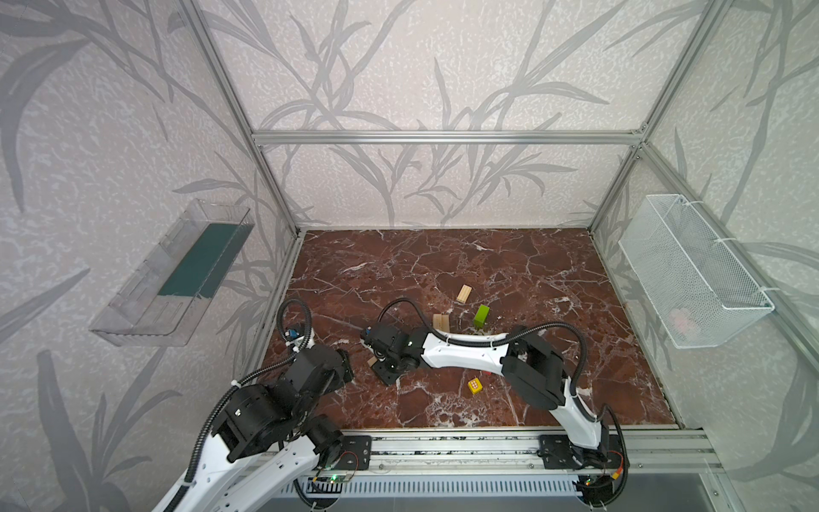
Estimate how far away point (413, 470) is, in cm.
73.7
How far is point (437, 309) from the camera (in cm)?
101.4
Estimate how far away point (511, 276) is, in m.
1.10
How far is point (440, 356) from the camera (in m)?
0.60
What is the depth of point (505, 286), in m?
1.07
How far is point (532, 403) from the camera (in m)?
0.55
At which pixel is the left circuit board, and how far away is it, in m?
(333, 478), 0.722 m
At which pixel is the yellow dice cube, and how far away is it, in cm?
(474, 385), 84.1 cm
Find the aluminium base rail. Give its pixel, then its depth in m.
(499, 450), 0.768 m
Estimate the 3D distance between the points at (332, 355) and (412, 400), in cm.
40.1
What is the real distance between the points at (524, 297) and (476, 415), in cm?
41.1
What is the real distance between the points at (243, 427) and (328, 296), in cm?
63.9
